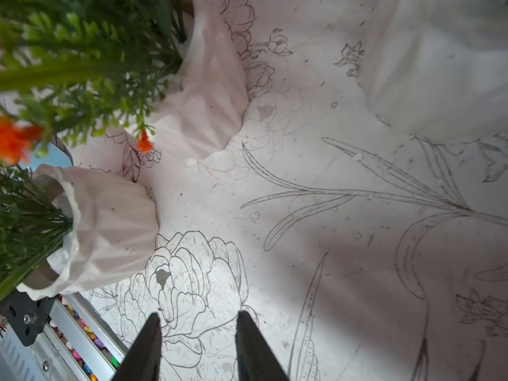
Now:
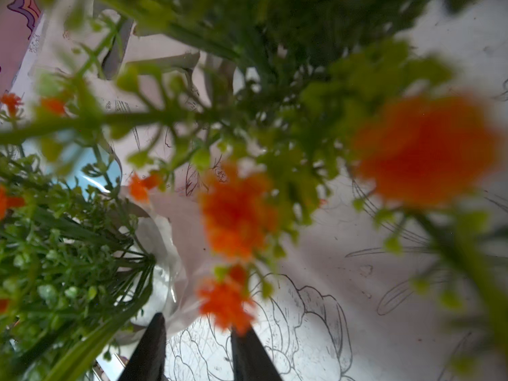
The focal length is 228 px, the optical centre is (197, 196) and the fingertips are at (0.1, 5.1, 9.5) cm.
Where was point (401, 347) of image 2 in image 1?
[281, 274]
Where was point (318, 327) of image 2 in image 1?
[223, 269]
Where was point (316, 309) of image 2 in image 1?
[222, 254]
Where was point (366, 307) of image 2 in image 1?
[256, 246]
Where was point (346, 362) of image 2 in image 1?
[244, 294]
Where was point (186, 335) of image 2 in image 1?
[129, 295]
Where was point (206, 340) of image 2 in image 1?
[143, 296]
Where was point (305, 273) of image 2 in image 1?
[212, 227]
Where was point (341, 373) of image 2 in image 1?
[241, 303]
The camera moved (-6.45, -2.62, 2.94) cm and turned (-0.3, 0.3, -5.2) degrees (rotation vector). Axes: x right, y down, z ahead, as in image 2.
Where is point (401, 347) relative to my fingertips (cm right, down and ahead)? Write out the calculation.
Same point in image 1: (281, 274)
Lens distortion: small
Corrected for the turn = (281, 274) rotated by (0.3, -0.3, 5.2) degrees = (272, 280)
Disparity in x = 272 - 401 = -129 px
Pixels from centre = 272 - 197 = 75 px
Depth = (focal length * move right - pixels from centre * move ahead) / disparity = (228 * (-6.45) - 75 * 2.94) / (-129) = (-1470.6 - 220.5) / (-129) = -1691.1 / (-129) = 13.1 cm
Right of the camera ≈ 11.8 cm
Down from the camera ≈ 8.1 cm
From the fingertips = (right, down, depth) - fingertips = (11.8, 8.1, 13.1) - (0.1, 5.1, 9.5) = (11.7, 3.0, 3.6) cm
Would the fingertips close on that exact spot? no
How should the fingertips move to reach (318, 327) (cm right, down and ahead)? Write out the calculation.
Same point in image 1: (223, 269)
Lens distortion: small
Corrected for the turn = (223, 269) rotated by (0.3, -0.3, 5.2) degrees = (215, 270)
Disparity in x = 215 - 318 = -103 px
Pixels from centre = 215 - 197 = 18 px
Depth = (focal length * move right - pixels from centre * move ahead) / disparity = (228 * (-6.45) - 18 * 2.94) / (-103) = (-1470.6 - 52.92) / (-103) = -1523.52 / (-103) = 14.8 cm
Right of the camera ≈ 7.9 cm
Down from the camera ≈ 7.9 cm
From the fingertips = (right, down, depth) - fingertips = (7.9, 7.9, 14.8) - (0.1, 5.1, 9.5) = (7.8, 2.8, 5.3) cm
Would the fingertips close on that exact spot? no
